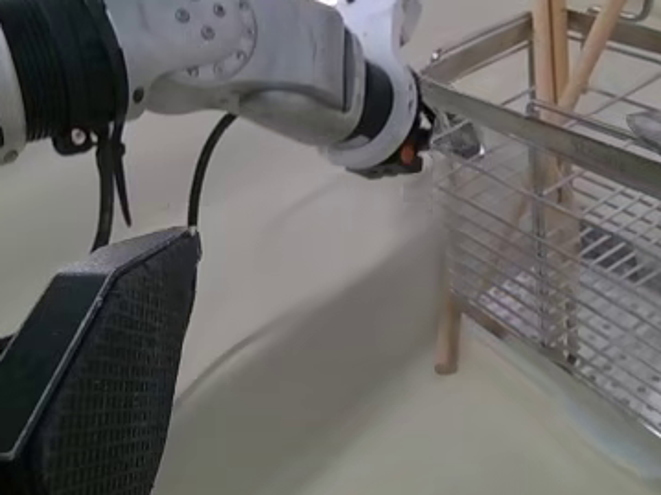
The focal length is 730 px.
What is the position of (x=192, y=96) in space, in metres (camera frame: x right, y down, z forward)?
(-0.058, -0.063, 0.300)

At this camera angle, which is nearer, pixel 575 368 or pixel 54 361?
pixel 54 361

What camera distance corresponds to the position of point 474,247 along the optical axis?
0.343 m

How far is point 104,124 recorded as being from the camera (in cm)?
27.7

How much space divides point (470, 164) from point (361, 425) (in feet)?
0.416

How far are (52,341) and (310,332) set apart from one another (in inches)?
12.51

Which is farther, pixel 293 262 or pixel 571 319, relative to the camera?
pixel 293 262

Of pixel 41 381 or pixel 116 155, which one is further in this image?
pixel 116 155

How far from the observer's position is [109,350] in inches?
2.85

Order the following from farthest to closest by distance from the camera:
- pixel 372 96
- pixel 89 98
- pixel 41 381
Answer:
1. pixel 372 96
2. pixel 89 98
3. pixel 41 381

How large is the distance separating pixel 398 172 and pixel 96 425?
0.350m

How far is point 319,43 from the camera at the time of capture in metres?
0.326

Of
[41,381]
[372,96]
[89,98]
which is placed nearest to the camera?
[41,381]

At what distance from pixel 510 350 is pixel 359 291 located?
9.1 cm

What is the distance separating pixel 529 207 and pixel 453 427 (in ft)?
0.339

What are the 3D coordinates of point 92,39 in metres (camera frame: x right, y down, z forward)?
(-0.088, -0.077, 0.263)

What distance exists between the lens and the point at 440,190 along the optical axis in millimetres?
324

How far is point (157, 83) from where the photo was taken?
0.939 ft

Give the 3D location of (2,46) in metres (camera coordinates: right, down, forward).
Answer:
(-0.113, -0.069, 0.244)

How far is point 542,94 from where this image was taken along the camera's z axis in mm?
317

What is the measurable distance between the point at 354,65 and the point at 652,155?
0.164 m

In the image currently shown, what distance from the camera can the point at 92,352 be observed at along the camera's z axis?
0.226 feet

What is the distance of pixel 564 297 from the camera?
1.020 ft
